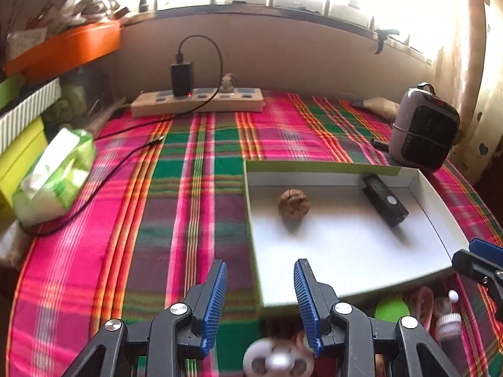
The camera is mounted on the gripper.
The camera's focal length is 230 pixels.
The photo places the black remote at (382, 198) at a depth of 8.6 inches.
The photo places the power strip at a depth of 14.7 inches.
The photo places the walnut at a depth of 7.9 inches.
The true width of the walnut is 1.2 inches.
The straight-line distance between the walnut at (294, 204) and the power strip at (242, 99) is 10.5 inches.
